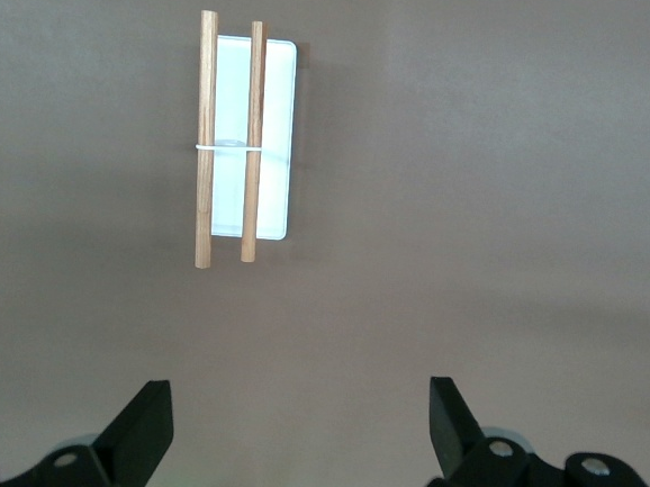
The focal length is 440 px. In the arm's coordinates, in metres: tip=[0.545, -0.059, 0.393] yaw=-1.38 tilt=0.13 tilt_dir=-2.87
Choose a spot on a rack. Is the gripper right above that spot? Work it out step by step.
Rack: at (271, 137)
Going straight down, the gripper lands at: (318, 202)
Gap right in the picture ≈ -0.055 m
Gap up in the picture ≈ 0.082 m
Picture right, in the arm's axes = (cos(yaw), sin(yaw)) = (cos(-1.38), sin(-1.38)) = (0.190, -0.982)
Picture up, in the arm's axes = (-sin(yaw), cos(yaw)) = (0.982, 0.190)
Move = gap right × picture right + gap up × picture up = -0.055 × (0.190, -0.982) + 0.082 × (0.982, 0.190) = (0.070, 0.070) m
Target = tip + move = (0.545, -0.059) + (0.070, 0.070) = (0.615, 0.011) m
Length of the move = √(0.070² + 0.070²) = 0.099 m
Lined up (within 0.02 m)? 0.099 ≥ 0.02, so no
